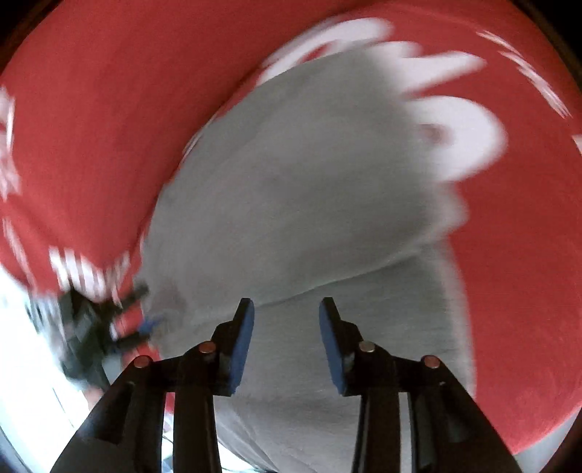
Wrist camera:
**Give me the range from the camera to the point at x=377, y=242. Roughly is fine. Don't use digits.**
Fourteen centimetres

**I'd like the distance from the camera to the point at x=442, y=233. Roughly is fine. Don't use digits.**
Twelve centimetres

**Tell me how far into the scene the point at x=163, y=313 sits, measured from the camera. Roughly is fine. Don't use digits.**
Twenty-nine centimetres

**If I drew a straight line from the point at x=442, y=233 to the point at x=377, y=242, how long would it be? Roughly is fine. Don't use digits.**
Five centimetres

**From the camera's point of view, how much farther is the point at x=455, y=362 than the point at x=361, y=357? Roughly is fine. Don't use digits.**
Three centimetres

